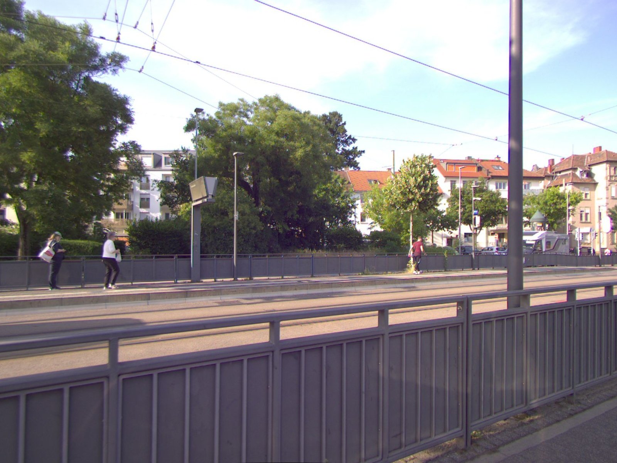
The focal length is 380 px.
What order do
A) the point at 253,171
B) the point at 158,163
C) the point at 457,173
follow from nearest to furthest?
the point at 253,171
the point at 158,163
the point at 457,173

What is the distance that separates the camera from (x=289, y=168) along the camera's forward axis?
25.5 metres

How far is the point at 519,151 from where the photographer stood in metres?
3.04

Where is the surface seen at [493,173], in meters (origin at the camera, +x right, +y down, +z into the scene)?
(31.83, -9.68, 67.85)

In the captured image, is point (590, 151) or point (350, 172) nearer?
point (350, 172)

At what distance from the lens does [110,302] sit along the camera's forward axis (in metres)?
9.25

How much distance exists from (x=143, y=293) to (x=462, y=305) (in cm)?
826

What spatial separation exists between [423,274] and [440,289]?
243 cm

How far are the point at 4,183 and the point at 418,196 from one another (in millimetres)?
18557

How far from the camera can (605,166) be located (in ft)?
228

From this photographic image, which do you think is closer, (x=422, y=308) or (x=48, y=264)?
(x=422, y=308)

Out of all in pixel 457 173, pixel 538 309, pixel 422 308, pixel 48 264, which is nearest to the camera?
pixel 538 309

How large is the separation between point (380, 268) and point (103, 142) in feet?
49.8

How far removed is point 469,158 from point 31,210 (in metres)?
70.7

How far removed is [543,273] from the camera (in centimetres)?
2045

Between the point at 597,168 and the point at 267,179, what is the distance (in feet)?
222

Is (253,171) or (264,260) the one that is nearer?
(264,260)

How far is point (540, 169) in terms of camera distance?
75.1 m

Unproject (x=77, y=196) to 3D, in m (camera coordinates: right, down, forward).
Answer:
(-13.40, -1.96, 21.24)

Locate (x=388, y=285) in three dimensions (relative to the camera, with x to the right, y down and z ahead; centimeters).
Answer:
(292, 192, 1415)

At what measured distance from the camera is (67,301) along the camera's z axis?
29.0 ft

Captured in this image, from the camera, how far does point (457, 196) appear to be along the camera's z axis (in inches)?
2256

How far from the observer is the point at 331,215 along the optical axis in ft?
124
